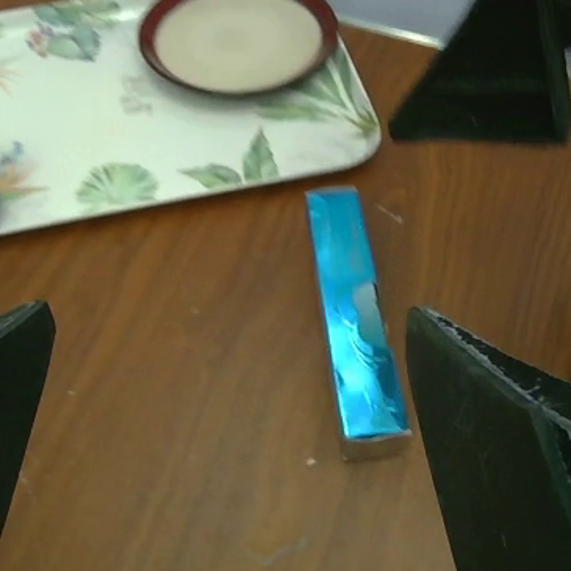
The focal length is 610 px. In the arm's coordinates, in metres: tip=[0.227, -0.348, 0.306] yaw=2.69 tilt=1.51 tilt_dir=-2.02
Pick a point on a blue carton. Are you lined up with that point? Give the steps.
Blue carton: pixel (373, 415)
Where the gripper would land if lowered vertically: (277, 548)
Error right in the picture ~ 0.061 m
Error up in the picture ~ 0.062 m
Picture right, in the arm's axes = (cos(yaw), sin(yaw)) = (cos(2.69), sin(2.69)) = (-0.900, 0.436)
Picture up, in the arm's axes = (-sin(yaw), cos(yaw)) = (-0.436, -0.900)
Move = error right * picture right + error up * picture up = 0.061 * (-0.900, 0.436) + 0.062 * (-0.436, -0.900) = (-0.082, -0.029) m
New position = tip + move = (0.227, -0.348) + (-0.082, -0.029) = (0.145, -0.377) m
Length of the move = sqrt((-0.082)**2 + (-0.029)**2) = 0.087 m
Lined up (within 0.02 m)? 0.087 >= 0.02, so no
